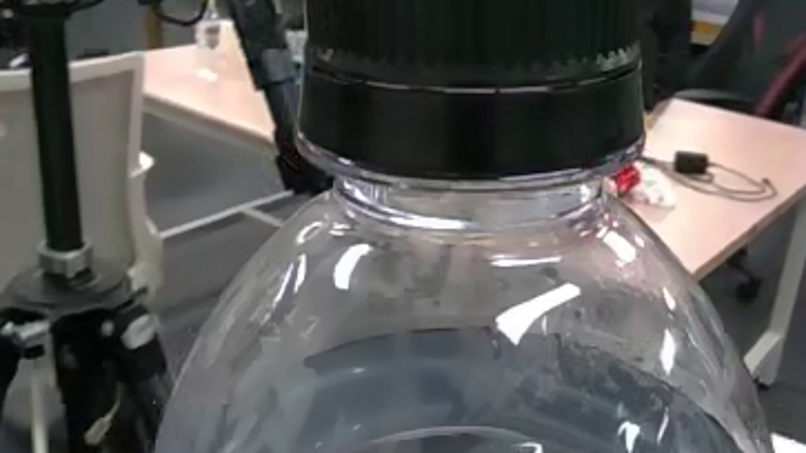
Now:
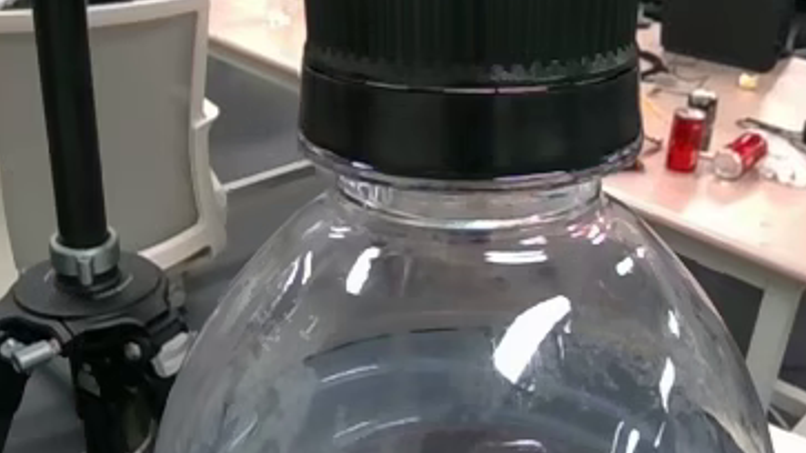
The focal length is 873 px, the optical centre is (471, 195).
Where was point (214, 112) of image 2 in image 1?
[149, 162]
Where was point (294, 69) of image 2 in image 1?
[223, 120]
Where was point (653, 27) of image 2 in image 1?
hidden
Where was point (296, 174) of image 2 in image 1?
[226, 221]
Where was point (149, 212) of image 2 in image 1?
hidden
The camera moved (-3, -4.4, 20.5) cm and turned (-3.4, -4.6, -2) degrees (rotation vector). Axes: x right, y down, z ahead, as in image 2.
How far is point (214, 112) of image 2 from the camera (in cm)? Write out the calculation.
Same point in image 1: (149, 162)
Lens distortion: small
With the camera's turn undone = (149, 162) rotated by (3.4, 4.6, 2) degrees = (227, 102)
Disparity in x = 227 - 214 = 13 px
Pixels from centre = 227 - 471 = -244 px
Depth = (focal length * move right - pixels from centre * move ahead) / disparity = (873 * (-3) - (-244) * 20.5) / 13 = (-2619 - (-5002)) / 13 = 2383 / 13 = 183.3 cm
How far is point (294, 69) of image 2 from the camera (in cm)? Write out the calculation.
Same point in image 1: (223, 120)
Lens distortion: small
With the camera's turn undone = (223, 120) rotated by (3.4, 4.6, 2) degrees = (299, 62)
Disparity in y = 62 - 69 = -7 px, too small to triangulate
Depth by eye ≈ 182.7 cm
